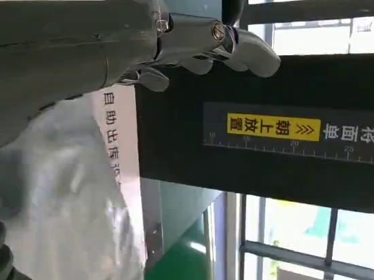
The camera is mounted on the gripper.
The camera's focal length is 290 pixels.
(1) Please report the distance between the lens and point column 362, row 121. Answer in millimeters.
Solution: 235 mm
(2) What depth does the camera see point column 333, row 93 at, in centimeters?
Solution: 24 cm
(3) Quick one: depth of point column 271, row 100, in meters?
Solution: 0.27 m
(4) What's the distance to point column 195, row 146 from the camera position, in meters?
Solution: 0.32 m
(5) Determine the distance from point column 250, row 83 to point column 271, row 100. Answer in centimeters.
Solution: 3 cm
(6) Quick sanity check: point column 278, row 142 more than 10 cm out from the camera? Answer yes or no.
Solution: yes
